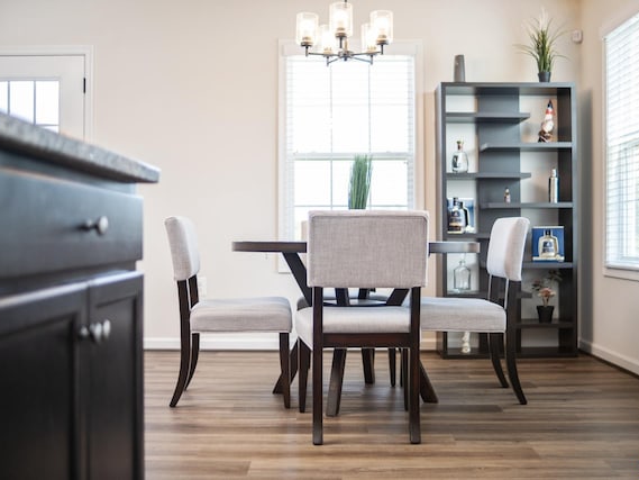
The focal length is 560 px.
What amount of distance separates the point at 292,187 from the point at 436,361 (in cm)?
162

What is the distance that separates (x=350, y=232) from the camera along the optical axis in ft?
7.17

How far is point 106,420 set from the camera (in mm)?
1011

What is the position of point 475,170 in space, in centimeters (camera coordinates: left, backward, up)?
(-116, -419, 52)

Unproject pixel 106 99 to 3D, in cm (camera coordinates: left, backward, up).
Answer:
(158, -420, 104)

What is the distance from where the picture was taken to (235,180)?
13.8 feet

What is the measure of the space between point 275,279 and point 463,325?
1.85 metres

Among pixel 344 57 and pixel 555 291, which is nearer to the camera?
pixel 344 57

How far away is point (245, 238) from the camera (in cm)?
423

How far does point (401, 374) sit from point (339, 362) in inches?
22.2

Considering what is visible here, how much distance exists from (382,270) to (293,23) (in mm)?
2641

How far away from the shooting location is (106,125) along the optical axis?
166 inches

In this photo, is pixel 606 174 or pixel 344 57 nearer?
pixel 344 57

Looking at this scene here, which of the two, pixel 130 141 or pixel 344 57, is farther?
pixel 130 141

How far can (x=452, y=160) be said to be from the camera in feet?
13.6

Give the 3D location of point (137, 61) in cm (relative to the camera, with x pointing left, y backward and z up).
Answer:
(135, -420, 132)

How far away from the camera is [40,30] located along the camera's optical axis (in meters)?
4.20

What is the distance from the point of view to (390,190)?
166 inches

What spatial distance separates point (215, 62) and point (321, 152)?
1.03 m

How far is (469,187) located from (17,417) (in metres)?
3.79

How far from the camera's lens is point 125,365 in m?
1.10
